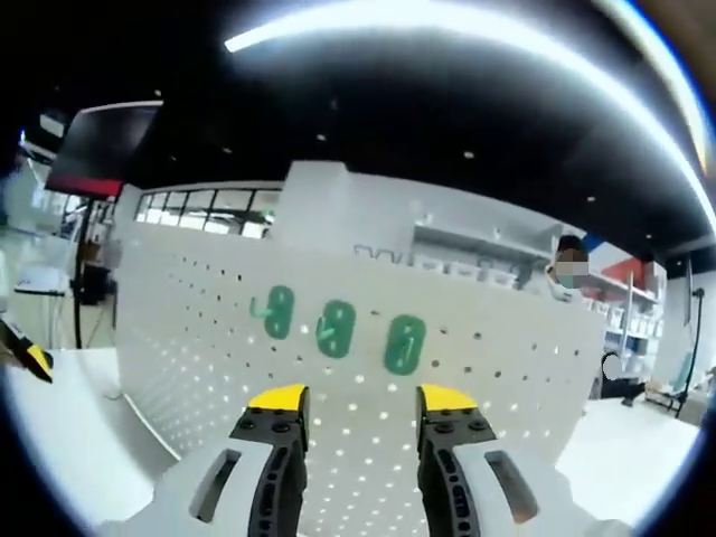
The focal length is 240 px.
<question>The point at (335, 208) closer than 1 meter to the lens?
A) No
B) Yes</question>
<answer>A</answer>
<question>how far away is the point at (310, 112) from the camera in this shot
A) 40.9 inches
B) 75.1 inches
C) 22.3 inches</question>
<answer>B</answer>
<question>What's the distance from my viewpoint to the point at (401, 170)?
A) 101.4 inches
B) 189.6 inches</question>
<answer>A</answer>
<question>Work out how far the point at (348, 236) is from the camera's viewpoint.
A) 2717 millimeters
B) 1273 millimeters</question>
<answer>A</answer>
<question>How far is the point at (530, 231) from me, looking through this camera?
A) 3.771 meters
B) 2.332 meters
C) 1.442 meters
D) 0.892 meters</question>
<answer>B</answer>
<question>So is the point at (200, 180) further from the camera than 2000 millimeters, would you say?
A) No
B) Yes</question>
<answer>B</answer>
